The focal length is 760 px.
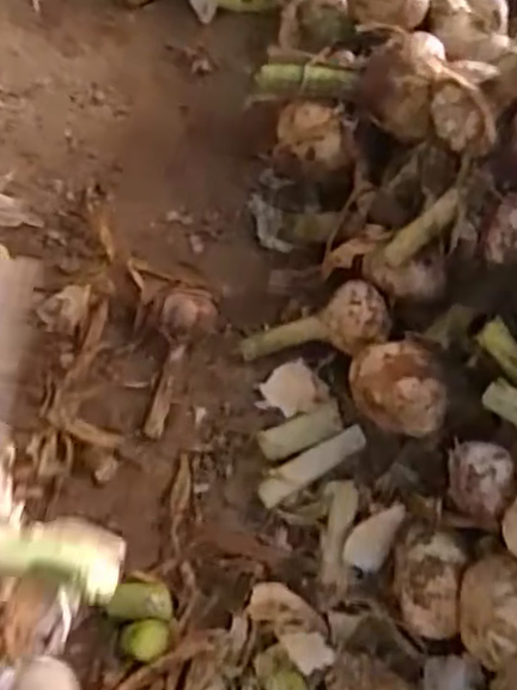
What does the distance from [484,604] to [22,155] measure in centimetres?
39.8

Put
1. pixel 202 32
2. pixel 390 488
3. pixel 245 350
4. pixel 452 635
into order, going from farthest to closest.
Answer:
pixel 202 32
pixel 245 350
pixel 390 488
pixel 452 635

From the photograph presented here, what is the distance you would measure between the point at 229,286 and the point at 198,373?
5.8cm

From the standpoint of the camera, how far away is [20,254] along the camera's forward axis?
485 millimetres

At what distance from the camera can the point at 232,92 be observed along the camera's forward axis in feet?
1.750

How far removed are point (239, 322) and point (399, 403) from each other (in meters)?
0.123

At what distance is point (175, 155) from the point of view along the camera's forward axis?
1.695ft

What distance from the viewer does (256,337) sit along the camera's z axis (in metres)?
0.445

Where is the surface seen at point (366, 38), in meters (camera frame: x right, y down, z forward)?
(0.065, -0.183, 0.434)

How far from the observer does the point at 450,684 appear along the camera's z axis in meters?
0.366

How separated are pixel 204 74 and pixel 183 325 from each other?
0.207 meters

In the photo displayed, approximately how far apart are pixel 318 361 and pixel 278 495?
0.078 meters

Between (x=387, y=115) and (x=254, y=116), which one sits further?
(x=254, y=116)

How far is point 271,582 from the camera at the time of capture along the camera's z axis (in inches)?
15.18

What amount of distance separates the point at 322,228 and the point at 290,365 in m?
0.090

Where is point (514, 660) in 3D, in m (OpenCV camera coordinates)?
(0.105, 0.128, 0.312)

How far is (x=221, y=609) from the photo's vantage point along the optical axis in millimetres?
394

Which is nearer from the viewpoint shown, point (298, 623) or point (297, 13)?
point (298, 623)

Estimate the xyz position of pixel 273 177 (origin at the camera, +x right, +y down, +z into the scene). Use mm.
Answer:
(10, -110, 491)

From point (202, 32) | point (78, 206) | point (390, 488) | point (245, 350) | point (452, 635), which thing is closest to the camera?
point (452, 635)

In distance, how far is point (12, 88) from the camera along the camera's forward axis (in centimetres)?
53.5

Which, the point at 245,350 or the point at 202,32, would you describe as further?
the point at 202,32

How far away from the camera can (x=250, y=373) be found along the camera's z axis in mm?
446
